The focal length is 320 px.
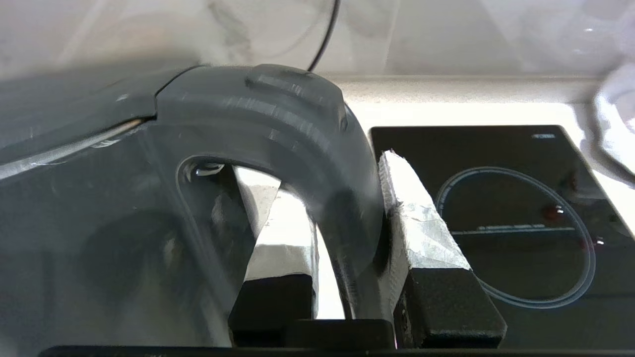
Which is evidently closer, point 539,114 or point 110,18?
point 110,18

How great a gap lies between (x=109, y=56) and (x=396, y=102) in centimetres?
40.6

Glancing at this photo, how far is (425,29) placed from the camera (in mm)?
426

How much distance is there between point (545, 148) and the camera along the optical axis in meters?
0.47

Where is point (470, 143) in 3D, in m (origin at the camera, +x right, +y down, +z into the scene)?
(0.224, -0.058, 0.474)

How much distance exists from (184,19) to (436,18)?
317 mm

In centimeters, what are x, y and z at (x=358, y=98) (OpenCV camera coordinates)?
(6.1, -12.9, 49.9)

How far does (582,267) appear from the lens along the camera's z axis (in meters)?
0.36

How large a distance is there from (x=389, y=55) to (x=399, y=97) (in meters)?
0.07

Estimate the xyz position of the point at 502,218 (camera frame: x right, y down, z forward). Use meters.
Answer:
(0.230, 0.045, 0.401)

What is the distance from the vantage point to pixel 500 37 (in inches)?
17.63

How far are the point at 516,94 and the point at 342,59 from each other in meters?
0.30

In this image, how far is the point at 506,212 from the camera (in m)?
0.41

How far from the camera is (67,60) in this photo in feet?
1.35

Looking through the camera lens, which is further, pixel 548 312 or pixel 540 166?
pixel 540 166

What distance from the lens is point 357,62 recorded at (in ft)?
1.50

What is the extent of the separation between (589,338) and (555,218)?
0.14 meters

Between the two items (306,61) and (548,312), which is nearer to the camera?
(548,312)

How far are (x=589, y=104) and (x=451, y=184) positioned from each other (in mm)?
289

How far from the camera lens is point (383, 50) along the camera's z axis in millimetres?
446

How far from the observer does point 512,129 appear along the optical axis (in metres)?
0.49
